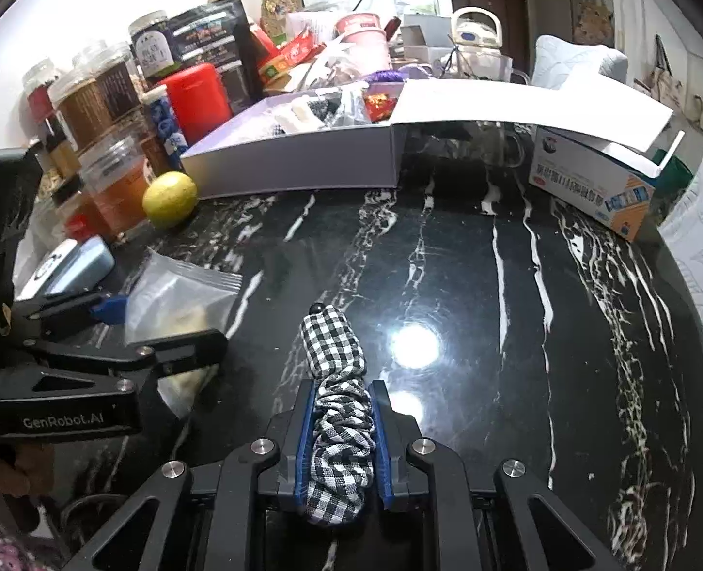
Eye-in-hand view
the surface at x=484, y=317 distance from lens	5.9 in
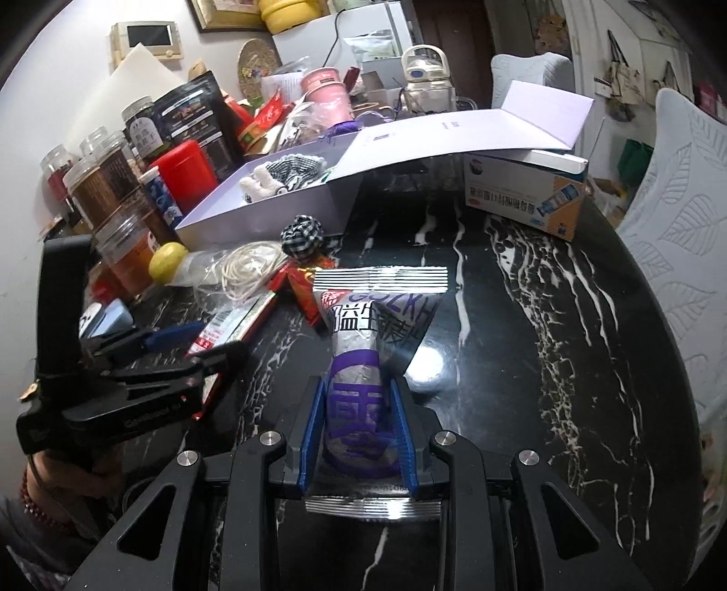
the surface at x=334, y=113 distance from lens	16.3 in
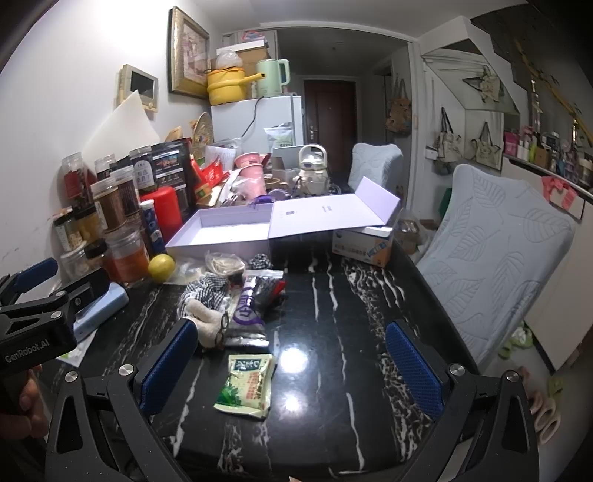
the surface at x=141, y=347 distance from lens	10.5 in
